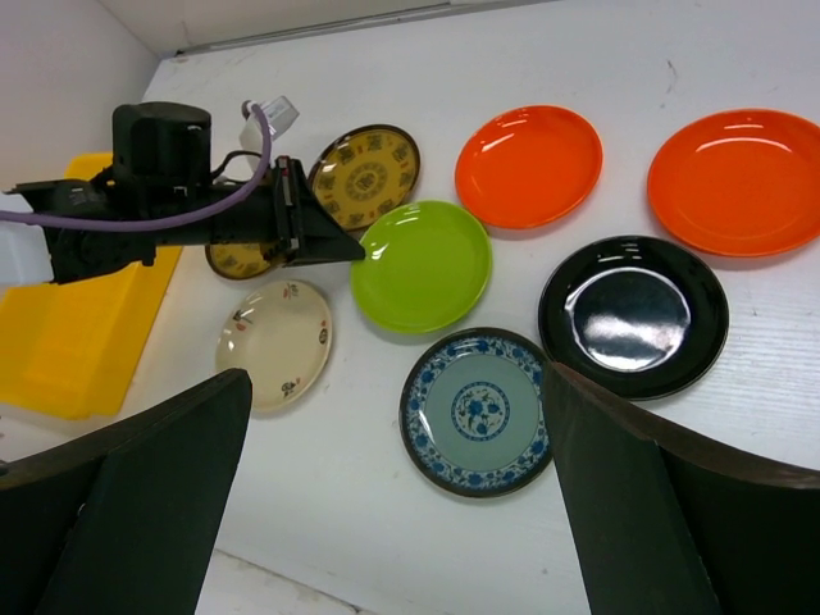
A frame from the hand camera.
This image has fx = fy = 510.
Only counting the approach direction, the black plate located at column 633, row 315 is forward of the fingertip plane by 19.7 centimetres.
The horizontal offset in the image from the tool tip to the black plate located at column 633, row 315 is 19.9 centimetres right.
